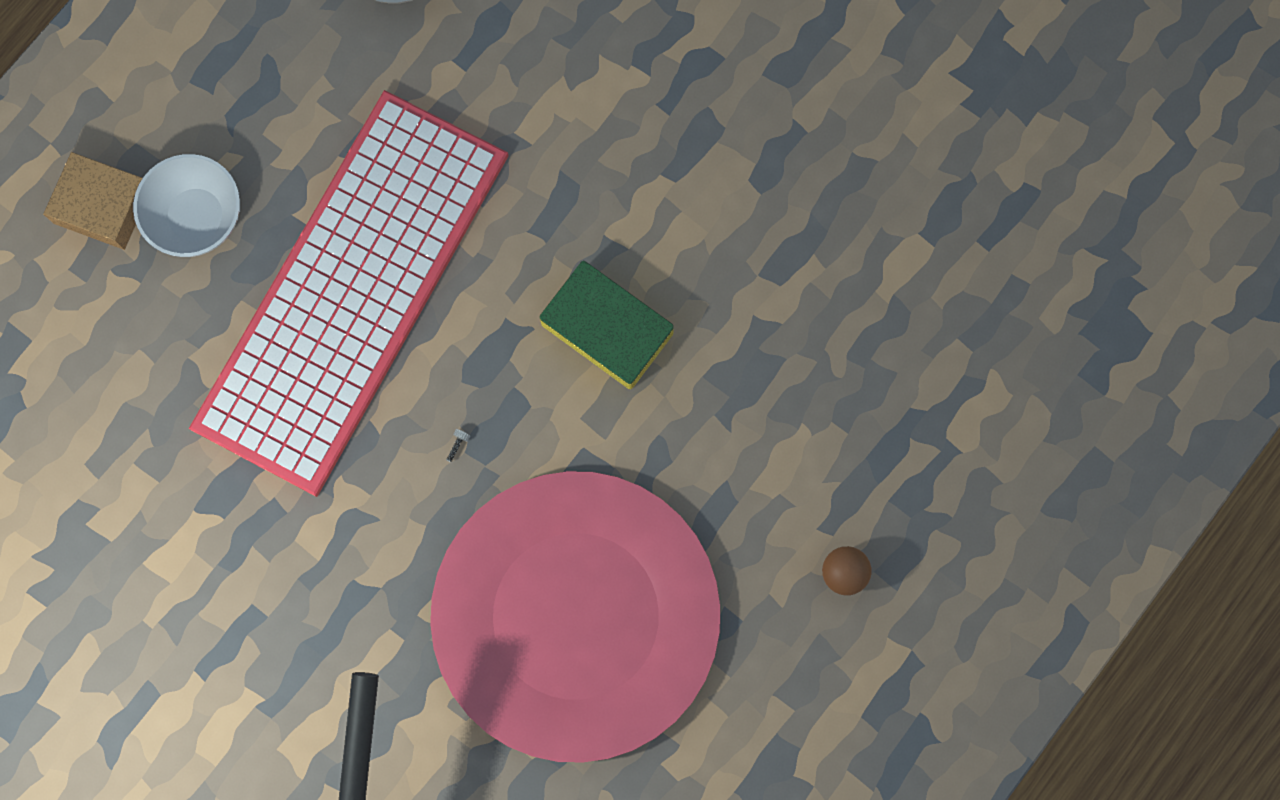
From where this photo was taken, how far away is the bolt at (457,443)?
Roughly 1.66 metres
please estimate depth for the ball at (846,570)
Roughly 1.61 metres
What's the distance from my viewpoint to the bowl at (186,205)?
Roughly 1.71 metres
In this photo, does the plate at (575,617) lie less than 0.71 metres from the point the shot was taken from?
Nope
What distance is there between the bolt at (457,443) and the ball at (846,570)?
Roughly 0.36 metres
